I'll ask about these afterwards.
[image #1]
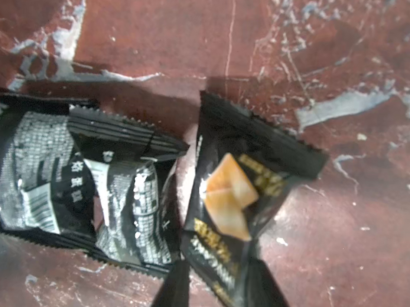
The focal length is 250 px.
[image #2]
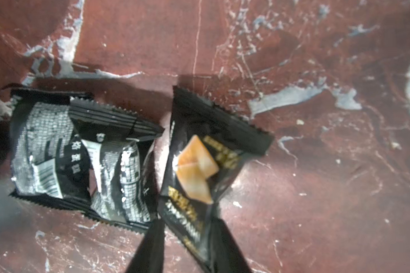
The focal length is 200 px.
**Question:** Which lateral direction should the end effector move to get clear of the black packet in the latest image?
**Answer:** right

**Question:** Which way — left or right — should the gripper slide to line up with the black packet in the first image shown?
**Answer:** left

